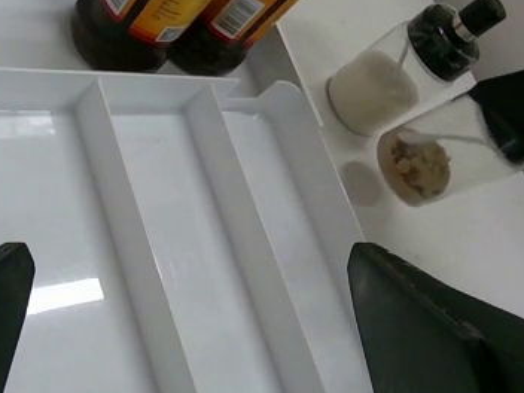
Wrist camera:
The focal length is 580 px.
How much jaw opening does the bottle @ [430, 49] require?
About 5.9 centimeters across.
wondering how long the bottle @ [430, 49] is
Somewhere around 14.5 centimeters.
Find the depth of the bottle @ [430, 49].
The camera is 43.2 centimeters from the bottle @ [430, 49].
